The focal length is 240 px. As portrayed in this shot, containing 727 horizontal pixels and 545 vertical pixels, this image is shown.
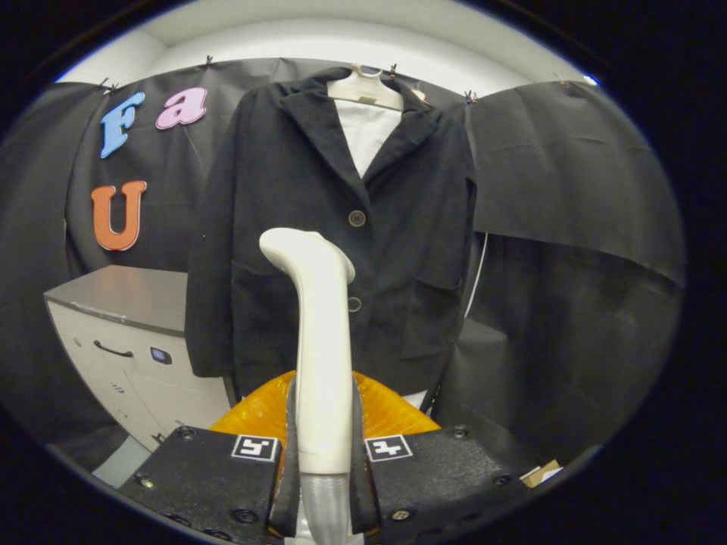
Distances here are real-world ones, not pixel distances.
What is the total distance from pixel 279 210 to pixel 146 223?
716 mm

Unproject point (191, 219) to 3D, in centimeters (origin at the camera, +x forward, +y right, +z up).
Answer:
(64.4, -56.2, 20.8)

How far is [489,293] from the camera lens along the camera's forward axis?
35.09 inches

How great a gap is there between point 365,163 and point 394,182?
5.3 centimetres

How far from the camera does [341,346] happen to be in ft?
0.395

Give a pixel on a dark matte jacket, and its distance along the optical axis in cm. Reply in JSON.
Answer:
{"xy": [322, 226], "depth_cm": 30.6}

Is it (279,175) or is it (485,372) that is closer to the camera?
(279,175)

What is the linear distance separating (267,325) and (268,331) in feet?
0.037

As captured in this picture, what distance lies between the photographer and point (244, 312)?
0.932 feet

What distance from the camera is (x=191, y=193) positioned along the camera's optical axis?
0.619 meters

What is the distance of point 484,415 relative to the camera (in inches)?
29.54

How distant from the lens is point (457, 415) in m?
0.870

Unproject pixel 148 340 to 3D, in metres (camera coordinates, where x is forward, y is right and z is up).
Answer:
(0.279, -0.361, -0.135)

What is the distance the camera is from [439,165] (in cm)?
34.0

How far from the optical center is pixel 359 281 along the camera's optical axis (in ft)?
1.052

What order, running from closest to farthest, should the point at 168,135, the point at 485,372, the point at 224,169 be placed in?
the point at 224,169, the point at 168,135, the point at 485,372

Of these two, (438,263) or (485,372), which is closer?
(438,263)

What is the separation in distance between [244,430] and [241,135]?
1.248 feet
